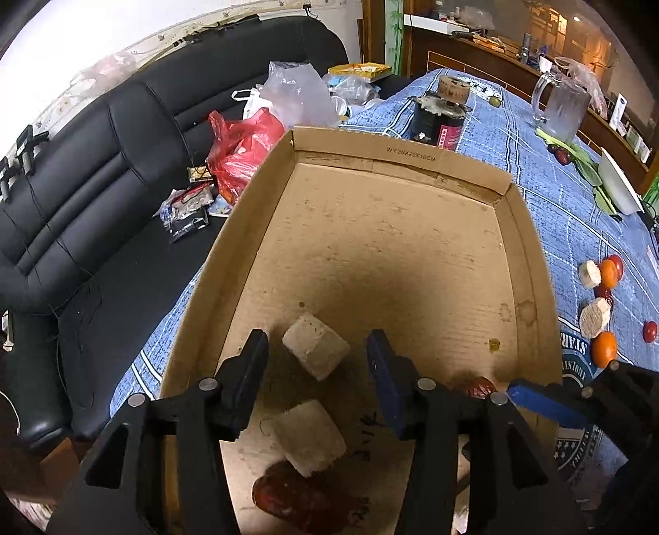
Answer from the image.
Prompt: What's the depth to the spot at (244,143), in cm? Format: JSON
Response: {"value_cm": 56.0}

Prompt: How far does the spot at (269,399) sit from the spot at (244,143), in cm? Format: JSON
Response: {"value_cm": 60.5}

Prompt: Compared with the spot at (382,355), is the spot at (269,399) closer to the camera? Format: JSON
Response: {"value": false}

Prompt: For this image, determine the depth of the spot at (299,202). I need it in cm. Format: JSON
Response: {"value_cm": 18.7}

Prompt: What is the distance between the camera and the spot at (216,252), in cm? Format: JSON
Response: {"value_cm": 12.5}

Prompt: How far off is the spot at (382,66) from whoever took this picture, in cm? Format: JSON
Response: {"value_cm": 86.2}

Prompt: How far does the spot at (123,351) sit from the spot at (299,202), in cm? Format: JSON
Response: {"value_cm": 64.3}

Prompt: How far away does the spot at (123,351) sit from the point where this was shot, in cm? Format: JSON
Response: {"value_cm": 49.9}

